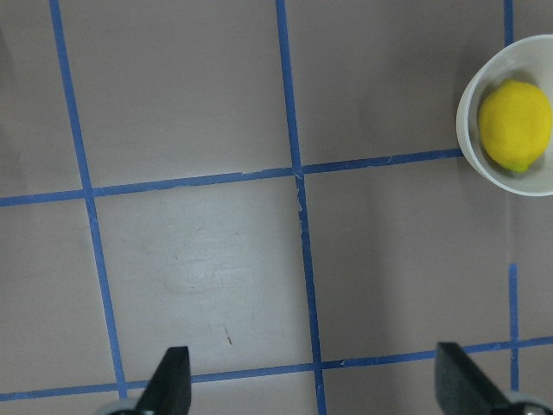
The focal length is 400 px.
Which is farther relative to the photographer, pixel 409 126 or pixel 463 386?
pixel 409 126

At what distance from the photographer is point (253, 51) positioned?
0.435 m

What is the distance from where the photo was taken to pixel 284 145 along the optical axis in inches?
17.74

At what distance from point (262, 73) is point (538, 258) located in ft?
1.268

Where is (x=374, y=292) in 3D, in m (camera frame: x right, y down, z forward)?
(0.114, 0.099, 0.477)

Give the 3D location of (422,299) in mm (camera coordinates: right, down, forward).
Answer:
(172, 108, 478)

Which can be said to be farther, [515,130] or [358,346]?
[358,346]

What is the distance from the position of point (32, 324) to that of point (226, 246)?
0.253 m

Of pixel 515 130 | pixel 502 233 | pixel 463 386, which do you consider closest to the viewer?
pixel 463 386

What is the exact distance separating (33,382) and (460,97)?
0.608m

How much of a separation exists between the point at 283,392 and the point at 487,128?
38.3cm

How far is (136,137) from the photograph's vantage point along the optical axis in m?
0.448

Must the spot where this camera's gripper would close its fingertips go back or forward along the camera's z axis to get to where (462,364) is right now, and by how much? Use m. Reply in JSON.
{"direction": "back", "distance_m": 0.034}

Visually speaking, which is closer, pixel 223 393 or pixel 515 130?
pixel 515 130

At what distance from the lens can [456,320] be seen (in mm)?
482

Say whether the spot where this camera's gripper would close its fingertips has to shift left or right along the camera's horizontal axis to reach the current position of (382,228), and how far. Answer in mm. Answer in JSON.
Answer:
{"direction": "right", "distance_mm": 108}

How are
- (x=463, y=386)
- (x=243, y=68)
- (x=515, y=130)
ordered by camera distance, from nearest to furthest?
(x=463, y=386) → (x=515, y=130) → (x=243, y=68)

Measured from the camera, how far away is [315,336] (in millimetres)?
484

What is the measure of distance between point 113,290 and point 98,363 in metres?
0.096

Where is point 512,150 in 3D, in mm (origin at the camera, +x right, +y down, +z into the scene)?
(234, -59, 401)

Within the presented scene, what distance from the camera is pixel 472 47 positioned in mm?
438

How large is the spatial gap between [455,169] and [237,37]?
0.284 metres

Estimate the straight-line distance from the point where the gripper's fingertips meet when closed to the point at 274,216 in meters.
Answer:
0.306

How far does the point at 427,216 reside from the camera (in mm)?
464

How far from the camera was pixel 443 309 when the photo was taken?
480 mm

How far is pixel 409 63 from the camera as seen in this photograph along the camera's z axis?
1.439 feet

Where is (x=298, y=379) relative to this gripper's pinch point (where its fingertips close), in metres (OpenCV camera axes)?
(0.012, 0.151, 0.332)
